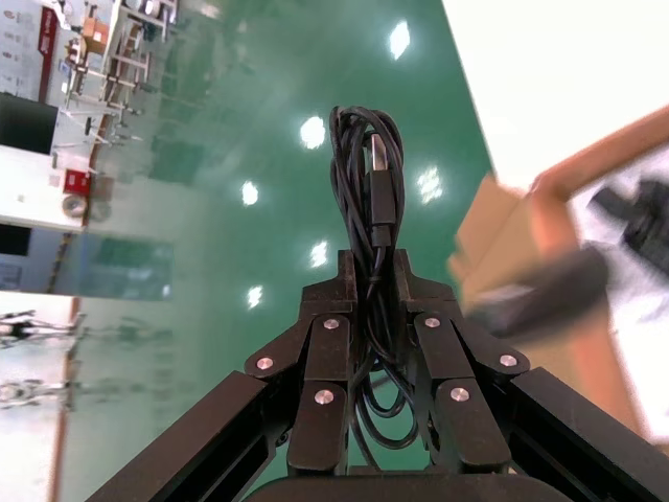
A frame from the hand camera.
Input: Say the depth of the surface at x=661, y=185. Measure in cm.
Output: 38 centimetres
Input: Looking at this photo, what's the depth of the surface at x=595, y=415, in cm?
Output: 9 centimetres
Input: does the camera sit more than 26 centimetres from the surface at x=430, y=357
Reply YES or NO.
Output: NO
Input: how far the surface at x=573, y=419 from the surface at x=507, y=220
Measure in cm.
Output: 44 centimetres
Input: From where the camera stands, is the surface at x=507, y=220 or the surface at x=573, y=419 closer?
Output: the surface at x=573, y=419
